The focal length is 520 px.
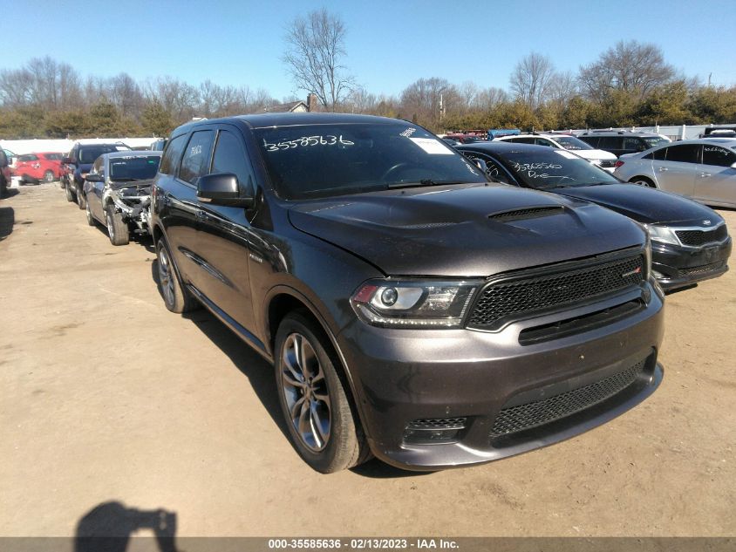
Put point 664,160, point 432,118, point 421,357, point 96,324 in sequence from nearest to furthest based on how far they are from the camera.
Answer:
point 421,357 → point 96,324 → point 664,160 → point 432,118

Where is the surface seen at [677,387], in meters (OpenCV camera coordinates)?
(2.13, 0.77, 3.59)

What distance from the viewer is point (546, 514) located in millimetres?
2448

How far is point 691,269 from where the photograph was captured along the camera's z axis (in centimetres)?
503

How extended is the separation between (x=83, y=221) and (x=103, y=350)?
32.4 feet

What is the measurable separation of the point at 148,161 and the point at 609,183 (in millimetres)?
8135

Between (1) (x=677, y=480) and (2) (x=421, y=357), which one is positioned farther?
(1) (x=677, y=480)

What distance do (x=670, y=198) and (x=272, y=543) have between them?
522cm

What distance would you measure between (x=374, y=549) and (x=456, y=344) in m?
1.01

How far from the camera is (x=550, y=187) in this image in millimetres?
5896

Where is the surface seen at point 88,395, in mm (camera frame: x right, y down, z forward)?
(-2015, 861, 3760)

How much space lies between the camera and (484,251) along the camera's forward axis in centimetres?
218

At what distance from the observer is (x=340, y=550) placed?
229 cm

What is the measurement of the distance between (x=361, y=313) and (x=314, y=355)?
0.56 metres

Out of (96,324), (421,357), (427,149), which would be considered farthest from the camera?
(96,324)

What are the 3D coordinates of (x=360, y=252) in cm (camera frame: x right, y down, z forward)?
(-3, -10, 227)

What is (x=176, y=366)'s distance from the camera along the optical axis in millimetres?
4210

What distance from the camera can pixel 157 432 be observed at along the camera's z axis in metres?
3.26

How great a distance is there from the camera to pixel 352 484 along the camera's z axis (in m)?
2.70

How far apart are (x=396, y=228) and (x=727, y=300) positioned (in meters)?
4.68

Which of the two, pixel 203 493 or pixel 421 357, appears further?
pixel 203 493

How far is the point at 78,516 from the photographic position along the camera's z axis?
2.55 metres

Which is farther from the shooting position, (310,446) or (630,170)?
(630,170)
